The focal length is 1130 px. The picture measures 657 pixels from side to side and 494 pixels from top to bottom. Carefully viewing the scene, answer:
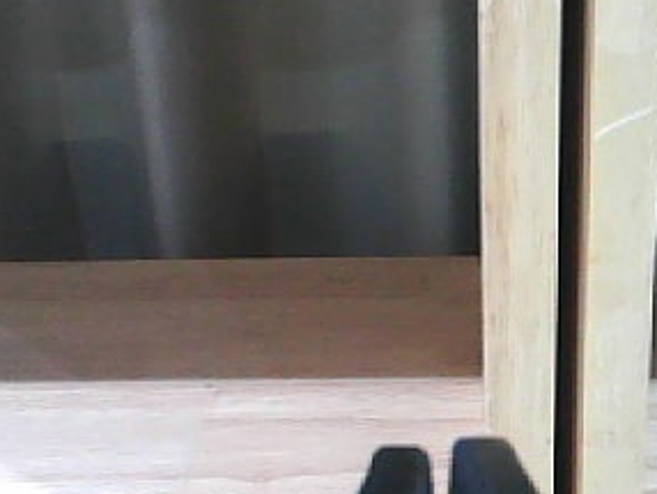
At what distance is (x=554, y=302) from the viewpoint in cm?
27.5

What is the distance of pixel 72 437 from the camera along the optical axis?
465mm

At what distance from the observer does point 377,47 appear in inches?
24.98

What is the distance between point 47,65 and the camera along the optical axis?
2.160 ft

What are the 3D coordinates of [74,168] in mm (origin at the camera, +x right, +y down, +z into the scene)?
(-147, -45, 682)

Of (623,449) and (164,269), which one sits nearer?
(623,449)

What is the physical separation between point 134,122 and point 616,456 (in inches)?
17.21

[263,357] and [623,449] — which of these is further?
[263,357]

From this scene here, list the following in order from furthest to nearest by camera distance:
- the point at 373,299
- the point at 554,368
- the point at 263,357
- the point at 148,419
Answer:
the point at 373,299, the point at 263,357, the point at 148,419, the point at 554,368

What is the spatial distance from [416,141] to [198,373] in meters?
0.214

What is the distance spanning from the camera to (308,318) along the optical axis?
545mm

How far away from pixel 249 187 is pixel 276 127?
40 mm

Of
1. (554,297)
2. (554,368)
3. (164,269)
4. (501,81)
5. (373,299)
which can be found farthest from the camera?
(164,269)

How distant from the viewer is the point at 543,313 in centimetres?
27.5

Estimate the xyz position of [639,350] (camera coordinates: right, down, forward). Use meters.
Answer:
(0.078, 0.026, 0.281)

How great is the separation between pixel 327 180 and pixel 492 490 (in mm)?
569

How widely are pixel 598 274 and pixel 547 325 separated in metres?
0.018

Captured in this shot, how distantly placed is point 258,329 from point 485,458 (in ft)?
1.413

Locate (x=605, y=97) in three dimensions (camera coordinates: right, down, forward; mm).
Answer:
(63, -34, 256)

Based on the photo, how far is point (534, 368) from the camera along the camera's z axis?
28.0 cm

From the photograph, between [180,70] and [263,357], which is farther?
[180,70]

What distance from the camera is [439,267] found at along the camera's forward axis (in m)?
0.592

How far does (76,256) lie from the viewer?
0.699m
